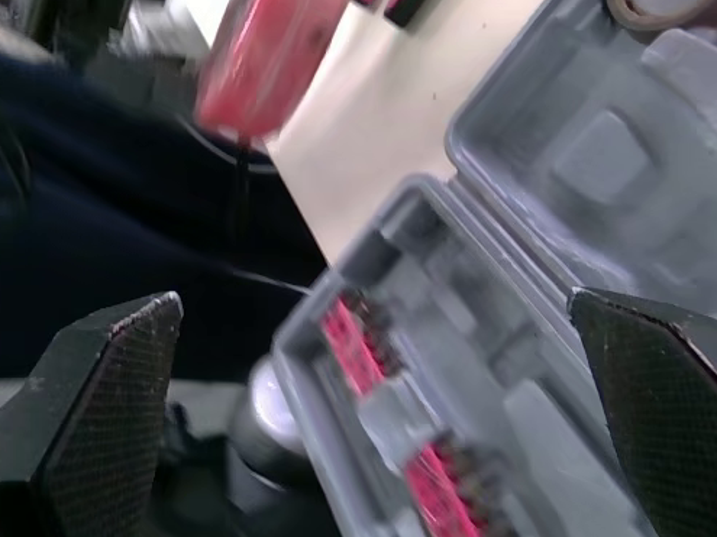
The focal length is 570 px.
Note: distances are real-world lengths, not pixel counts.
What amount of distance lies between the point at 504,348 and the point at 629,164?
0.07 m

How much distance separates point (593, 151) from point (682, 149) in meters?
0.03

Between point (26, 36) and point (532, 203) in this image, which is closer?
point (26, 36)

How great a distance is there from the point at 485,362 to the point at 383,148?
0.13m

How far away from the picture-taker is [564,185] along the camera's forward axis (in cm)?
20.5

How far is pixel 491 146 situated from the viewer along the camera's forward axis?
23.0 cm

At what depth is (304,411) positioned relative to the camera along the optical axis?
0.26 metres

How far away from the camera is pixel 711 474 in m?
0.07

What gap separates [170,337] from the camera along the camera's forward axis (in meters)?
0.10

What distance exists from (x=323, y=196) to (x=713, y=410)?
260 millimetres

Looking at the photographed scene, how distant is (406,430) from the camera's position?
222mm

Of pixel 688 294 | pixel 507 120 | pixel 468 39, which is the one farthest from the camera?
pixel 468 39

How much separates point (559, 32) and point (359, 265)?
122 mm

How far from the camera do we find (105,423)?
0.217 feet

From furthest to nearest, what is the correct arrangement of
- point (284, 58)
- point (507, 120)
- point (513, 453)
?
point (507, 120) → point (513, 453) → point (284, 58)

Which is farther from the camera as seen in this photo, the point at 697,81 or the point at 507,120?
the point at 507,120

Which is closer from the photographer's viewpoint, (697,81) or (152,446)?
(152,446)

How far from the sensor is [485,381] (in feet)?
0.69

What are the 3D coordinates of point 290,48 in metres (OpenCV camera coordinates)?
(-0.016, -0.051, 0.131)

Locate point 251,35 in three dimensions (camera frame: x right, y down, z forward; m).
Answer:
(-0.025, -0.053, 0.128)

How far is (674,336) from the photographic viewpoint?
0.241ft

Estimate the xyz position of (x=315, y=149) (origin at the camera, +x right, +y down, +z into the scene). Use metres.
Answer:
(-0.025, -0.069, 0.328)
